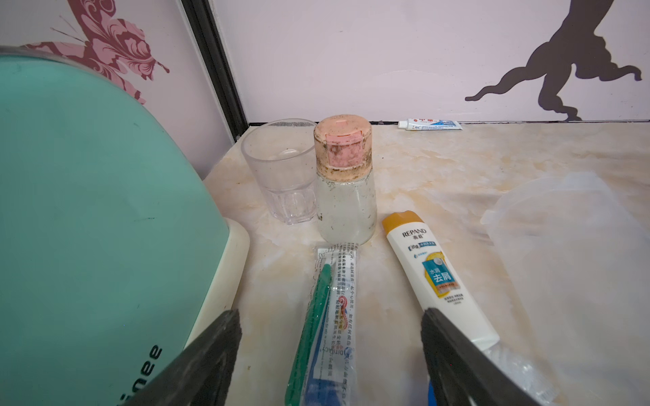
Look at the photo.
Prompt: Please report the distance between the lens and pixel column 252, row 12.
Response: 384 mm

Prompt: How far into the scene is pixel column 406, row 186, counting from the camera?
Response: 297 mm

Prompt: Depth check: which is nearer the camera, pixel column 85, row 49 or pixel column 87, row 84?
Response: Pixel column 87, row 84

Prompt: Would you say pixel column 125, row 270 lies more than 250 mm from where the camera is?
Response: No

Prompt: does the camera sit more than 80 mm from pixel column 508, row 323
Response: Yes

